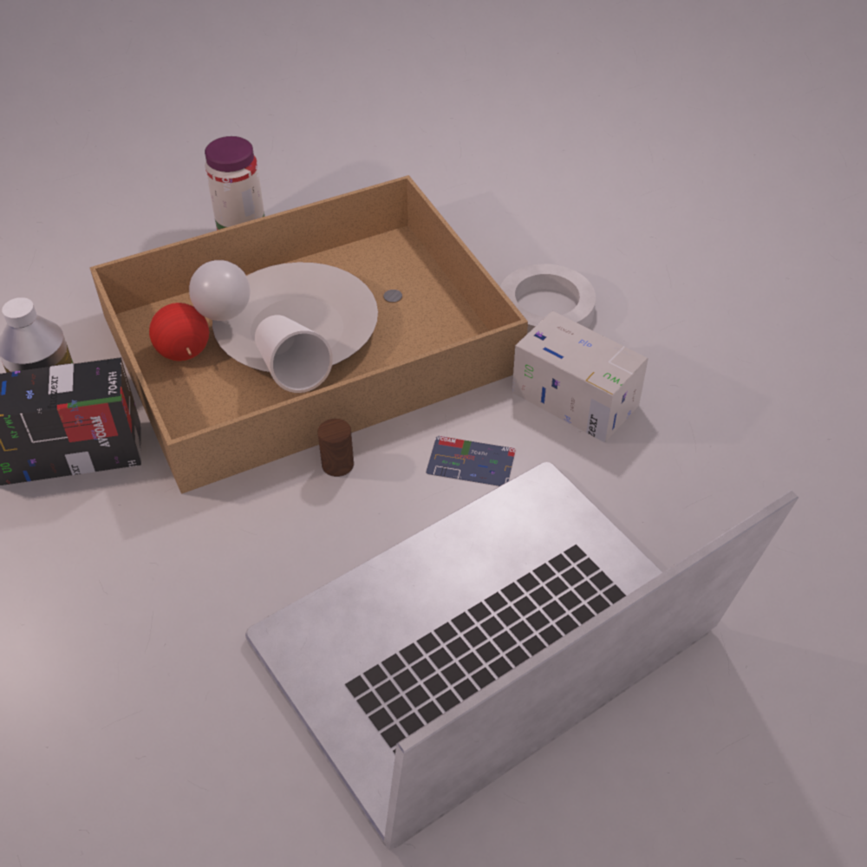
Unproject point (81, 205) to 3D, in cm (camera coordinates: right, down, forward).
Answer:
(-46.4, -30.0, 145.3)

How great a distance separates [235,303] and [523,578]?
0.443 m

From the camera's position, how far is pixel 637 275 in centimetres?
135.3

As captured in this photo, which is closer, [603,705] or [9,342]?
[603,705]

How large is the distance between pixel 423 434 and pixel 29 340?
411mm

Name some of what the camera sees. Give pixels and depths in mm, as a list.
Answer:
- ball (219,290): 1194 mm
- cup (295,355): 1222 mm

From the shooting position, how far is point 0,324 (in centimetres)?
129.8

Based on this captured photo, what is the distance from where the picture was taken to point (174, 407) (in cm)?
120.3

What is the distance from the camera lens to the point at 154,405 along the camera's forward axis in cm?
110.6

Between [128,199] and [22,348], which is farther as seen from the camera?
[128,199]

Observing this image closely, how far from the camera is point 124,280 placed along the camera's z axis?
1.277 metres

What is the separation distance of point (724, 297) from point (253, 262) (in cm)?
57.0

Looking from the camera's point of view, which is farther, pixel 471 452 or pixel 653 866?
pixel 471 452

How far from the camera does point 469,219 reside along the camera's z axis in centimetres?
142.9

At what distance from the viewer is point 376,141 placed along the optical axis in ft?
5.081

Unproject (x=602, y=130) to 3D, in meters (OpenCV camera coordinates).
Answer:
(0.239, -0.429, 1.565)

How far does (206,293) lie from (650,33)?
3.087 ft

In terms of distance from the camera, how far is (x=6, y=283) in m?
1.348
